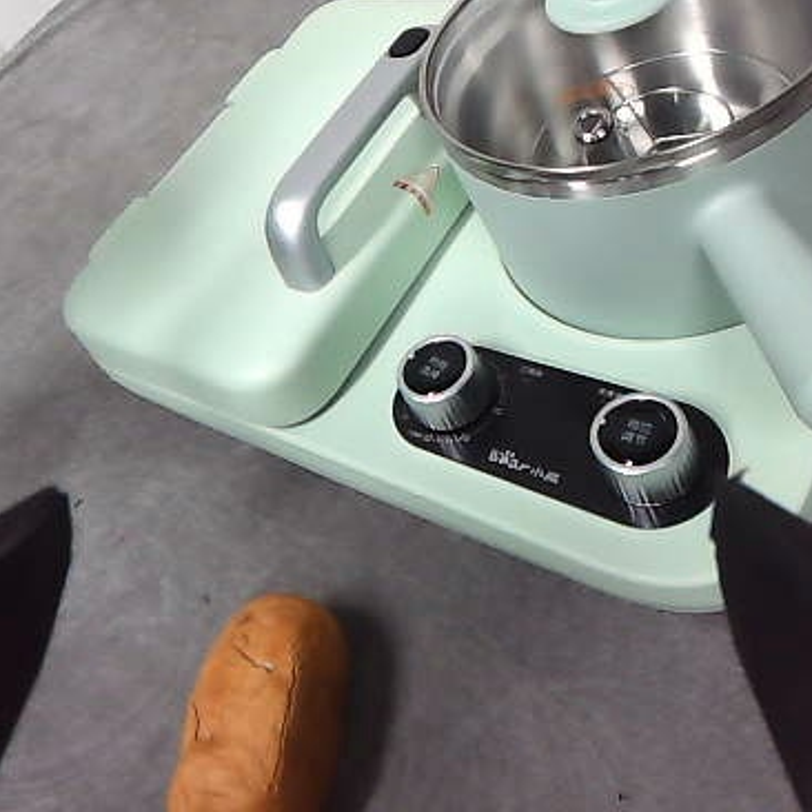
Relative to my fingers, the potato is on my left.
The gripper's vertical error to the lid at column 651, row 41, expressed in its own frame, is 22 mm up.
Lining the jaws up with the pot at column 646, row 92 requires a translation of 92 mm right and 3 mm up.
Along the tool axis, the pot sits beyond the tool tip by 258 mm.
